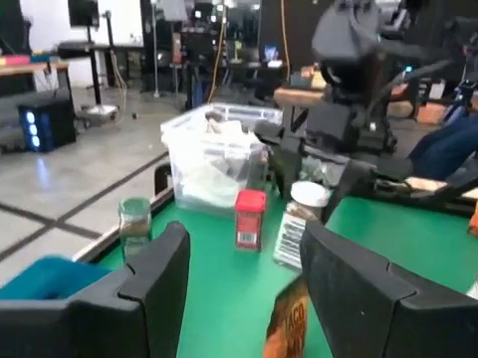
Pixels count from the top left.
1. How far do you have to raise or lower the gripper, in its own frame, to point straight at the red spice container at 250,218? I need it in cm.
down: 17.8 cm
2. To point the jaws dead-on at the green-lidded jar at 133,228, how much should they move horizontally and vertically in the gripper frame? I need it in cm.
left: 12.4 cm; down: 15.8 cm
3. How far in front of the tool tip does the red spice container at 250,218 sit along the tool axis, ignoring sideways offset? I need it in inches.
approximately 14.9 in
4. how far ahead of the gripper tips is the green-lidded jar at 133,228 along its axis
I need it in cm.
approximately 30.5 cm
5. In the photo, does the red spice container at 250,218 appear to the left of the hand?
no
